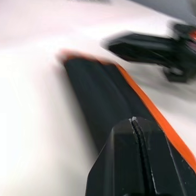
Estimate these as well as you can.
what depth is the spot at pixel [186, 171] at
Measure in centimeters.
Roughly 6.1 cm.
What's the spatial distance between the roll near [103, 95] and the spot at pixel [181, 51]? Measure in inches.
Estimated: 4.1 in.
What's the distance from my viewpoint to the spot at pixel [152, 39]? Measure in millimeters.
About 253 mm.
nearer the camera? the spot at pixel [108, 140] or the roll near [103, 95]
That would be the spot at pixel [108, 140].
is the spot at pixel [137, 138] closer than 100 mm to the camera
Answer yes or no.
yes
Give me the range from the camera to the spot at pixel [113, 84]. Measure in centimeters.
The depth is 21.9 cm.
